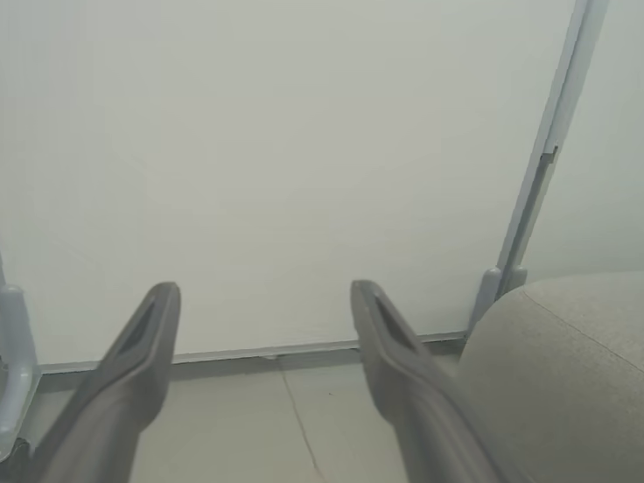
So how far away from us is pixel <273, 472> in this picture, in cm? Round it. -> 65
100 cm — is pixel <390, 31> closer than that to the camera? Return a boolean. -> true
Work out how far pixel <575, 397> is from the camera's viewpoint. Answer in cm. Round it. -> 51
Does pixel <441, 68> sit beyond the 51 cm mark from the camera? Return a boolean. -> true
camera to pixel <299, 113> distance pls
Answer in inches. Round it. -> 26
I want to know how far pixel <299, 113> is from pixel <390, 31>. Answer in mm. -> 183
